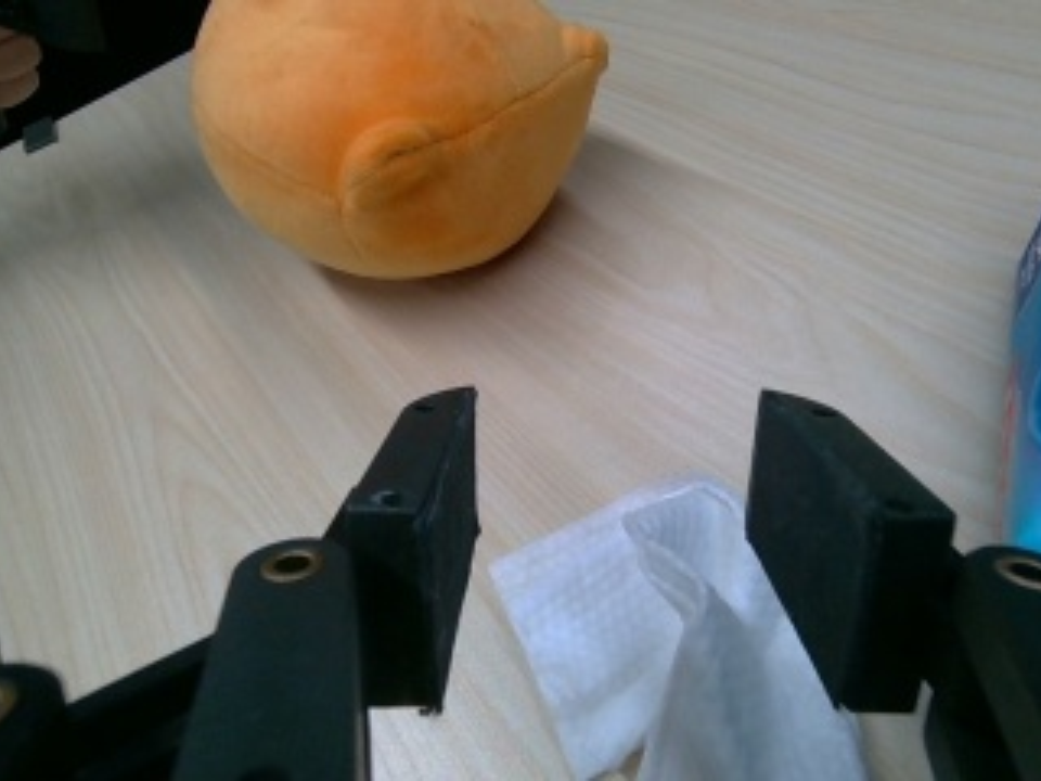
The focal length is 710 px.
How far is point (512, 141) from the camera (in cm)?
21.6
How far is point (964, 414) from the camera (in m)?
0.183
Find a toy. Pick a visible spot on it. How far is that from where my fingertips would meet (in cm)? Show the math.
Where the fingertips would meet: at (601, 444), depth ≈ 11.2 cm
Toy: at (392, 112), depth ≈ 19.9 cm
Ahead = object depth − fingertip depth = 19.9 − 11.2 = 8.7 cm
Right of the fingertips ≈ -5.2 cm
Down from the fingertips ≈ -8.8 cm
Straight-line distance = √(ahead² + right² + down²) = √(8.7² + (-5.2)² + (-8.8)²) = 13.4 cm
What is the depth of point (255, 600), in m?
0.063
